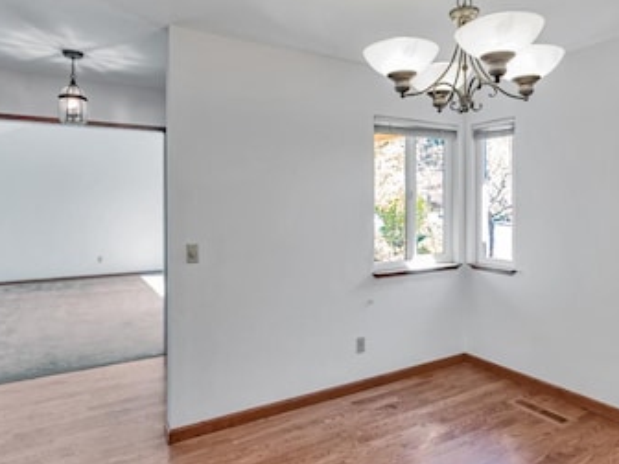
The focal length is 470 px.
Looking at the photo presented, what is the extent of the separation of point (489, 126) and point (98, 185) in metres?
7.18

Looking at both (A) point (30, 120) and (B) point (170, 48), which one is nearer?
(B) point (170, 48)

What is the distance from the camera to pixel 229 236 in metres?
2.97

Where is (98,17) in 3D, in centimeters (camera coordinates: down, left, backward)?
(-120, 115, -262)

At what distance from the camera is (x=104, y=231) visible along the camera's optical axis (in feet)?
28.5

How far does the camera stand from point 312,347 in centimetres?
330

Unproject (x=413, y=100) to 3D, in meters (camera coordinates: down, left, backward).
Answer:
(-1.03, -0.82, -3.52)

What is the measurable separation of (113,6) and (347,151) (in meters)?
1.67

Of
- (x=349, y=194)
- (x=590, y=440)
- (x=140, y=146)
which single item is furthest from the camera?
(x=140, y=146)

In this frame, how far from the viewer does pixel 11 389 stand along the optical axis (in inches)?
149

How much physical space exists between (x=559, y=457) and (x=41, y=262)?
811 cm

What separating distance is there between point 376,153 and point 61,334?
12.7ft

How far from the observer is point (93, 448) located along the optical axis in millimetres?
2860

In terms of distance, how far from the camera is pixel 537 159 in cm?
322

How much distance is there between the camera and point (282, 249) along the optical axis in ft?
10.3

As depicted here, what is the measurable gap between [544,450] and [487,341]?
1.21 meters

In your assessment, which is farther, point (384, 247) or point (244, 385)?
point (384, 247)

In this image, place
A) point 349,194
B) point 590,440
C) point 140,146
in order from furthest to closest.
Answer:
point 140,146 → point 349,194 → point 590,440

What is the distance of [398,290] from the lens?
142 inches

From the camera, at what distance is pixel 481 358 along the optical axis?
3.81 m

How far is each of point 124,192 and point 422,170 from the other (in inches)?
261

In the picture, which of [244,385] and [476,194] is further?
[476,194]

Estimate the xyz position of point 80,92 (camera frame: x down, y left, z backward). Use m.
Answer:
(-1.00, 1.60, -3.40)
